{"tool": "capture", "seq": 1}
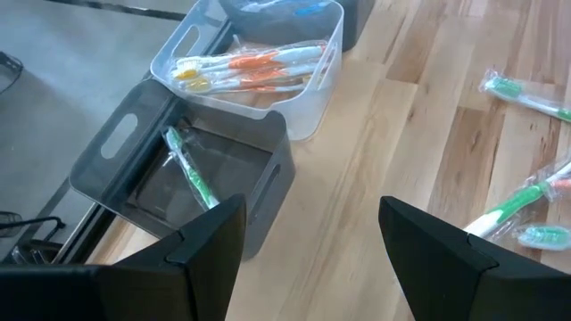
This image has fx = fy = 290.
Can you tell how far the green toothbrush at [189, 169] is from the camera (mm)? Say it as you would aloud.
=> three hundred thirty-one millimetres
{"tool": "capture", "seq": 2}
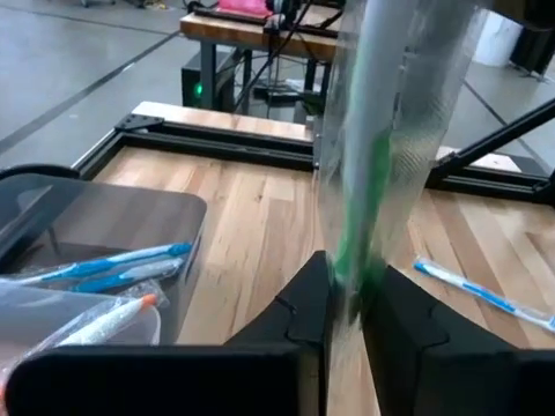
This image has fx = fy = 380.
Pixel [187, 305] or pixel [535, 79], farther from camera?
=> pixel [535, 79]
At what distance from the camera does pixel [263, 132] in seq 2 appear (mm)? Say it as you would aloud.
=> six hundred ninety-seven millimetres
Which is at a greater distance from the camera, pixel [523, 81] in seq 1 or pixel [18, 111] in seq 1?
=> pixel [18, 111] in seq 1
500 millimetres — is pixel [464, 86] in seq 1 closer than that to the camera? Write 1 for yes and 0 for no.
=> 1
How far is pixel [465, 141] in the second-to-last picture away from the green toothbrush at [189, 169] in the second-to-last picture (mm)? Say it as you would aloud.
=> two hundred ninety-three millimetres
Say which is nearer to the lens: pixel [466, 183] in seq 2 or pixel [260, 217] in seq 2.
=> pixel [260, 217] in seq 2
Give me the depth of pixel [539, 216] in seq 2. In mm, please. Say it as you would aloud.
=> five hundred sixty-eight millimetres
